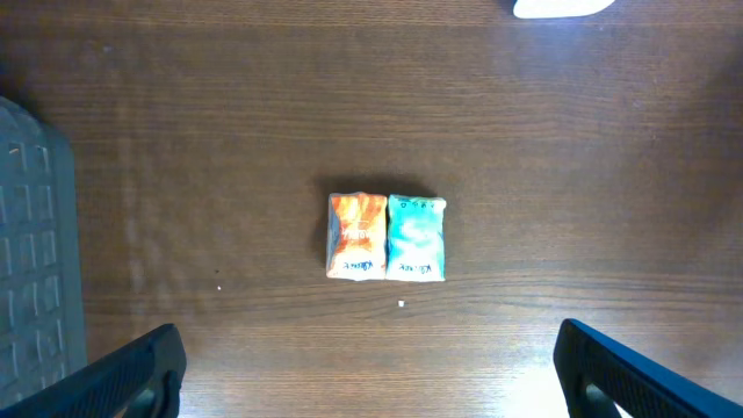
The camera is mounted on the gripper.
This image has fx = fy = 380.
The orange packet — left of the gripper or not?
yes
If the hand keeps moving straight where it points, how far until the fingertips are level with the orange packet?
223 millimeters
